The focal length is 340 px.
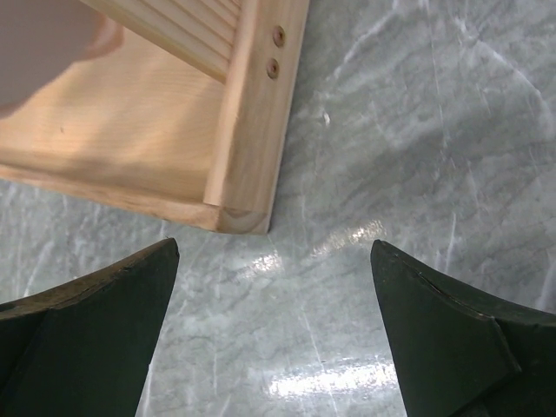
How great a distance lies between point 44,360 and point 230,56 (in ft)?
0.610

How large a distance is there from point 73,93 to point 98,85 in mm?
56

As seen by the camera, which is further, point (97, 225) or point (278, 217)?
point (97, 225)

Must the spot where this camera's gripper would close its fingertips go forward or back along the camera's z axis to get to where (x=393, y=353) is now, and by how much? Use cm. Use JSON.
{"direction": "back", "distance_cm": 2.7}

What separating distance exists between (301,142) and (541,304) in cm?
16.3

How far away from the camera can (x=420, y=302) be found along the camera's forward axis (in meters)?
0.096

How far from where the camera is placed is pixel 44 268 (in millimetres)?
418

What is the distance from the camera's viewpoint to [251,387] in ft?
0.788

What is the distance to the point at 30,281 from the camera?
433 mm

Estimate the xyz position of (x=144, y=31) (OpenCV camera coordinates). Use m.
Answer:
(-0.069, -0.087, 0.168)

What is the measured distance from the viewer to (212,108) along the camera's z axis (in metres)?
0.282

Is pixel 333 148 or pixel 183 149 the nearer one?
pixel 333 148

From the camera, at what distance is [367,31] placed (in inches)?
8.64

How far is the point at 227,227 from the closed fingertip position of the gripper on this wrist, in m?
0.065

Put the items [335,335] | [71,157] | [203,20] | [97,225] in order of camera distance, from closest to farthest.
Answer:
1. [203,20]
2. [335,335]
3. [97,225]
4. [71,157]

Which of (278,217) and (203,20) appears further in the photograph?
(278,217)

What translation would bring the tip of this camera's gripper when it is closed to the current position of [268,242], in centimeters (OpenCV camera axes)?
(-0.6, 0.8, 9.5)

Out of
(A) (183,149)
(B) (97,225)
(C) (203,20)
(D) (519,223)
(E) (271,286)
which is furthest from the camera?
(B) (97,225)

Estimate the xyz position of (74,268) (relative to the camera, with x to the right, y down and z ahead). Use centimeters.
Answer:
(-23.7, 7.0, 38.0)

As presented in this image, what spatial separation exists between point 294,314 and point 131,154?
228mm

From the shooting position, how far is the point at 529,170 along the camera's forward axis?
0.167 m

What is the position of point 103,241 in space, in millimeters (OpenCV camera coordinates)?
(-189, 37, 354)

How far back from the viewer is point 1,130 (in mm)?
520

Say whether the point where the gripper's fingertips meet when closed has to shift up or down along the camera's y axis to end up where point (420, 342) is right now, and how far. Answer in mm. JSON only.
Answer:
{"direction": "down", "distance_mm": 20}

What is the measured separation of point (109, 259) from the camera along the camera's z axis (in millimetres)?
346

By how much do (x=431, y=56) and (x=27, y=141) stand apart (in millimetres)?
518

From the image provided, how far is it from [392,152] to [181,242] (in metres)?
0.188
